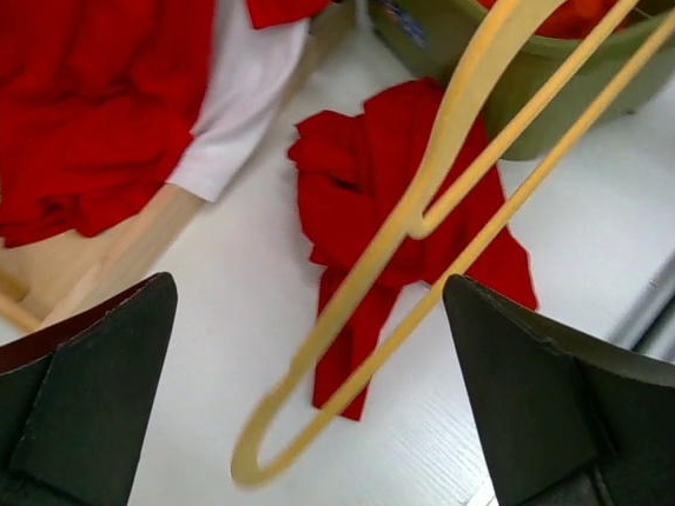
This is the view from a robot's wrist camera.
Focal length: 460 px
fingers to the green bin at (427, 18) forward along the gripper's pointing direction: 39.4 cm.
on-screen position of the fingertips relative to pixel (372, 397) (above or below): Above.
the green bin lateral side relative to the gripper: Right.
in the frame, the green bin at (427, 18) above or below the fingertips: Above.
